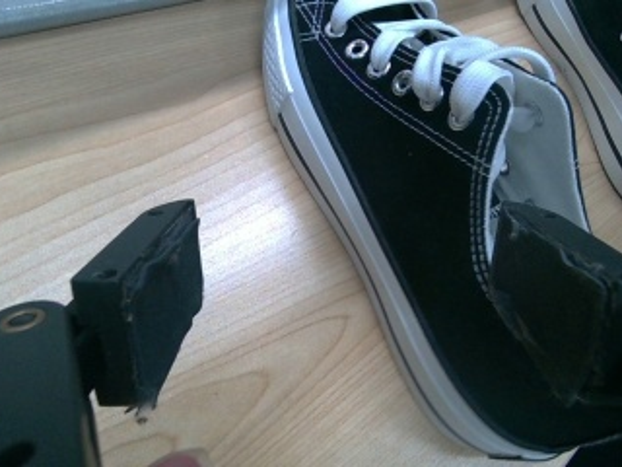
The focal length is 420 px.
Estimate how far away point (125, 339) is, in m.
0.07
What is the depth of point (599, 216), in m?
0.25
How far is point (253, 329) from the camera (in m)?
0.16
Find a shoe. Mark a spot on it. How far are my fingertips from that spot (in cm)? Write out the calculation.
Where the fingertips would meet: pixel (339, 215), depth: about 10.8 cm
Shoe: pixel (424, 131), depth: about 15.9 cm
Ahead = object depth - fingertip depth = 15.9 - 10.8 = 5.1 cm
Right of the fingertips: about 3.4 cm
Down from the fingertips: about -3.4 cm
Total distance = sqrt(ahead^2 + right^2 + down^2) = sqrt(5.1^2 + 3.4^2 + (-3.4)^2) = 7.0 cm
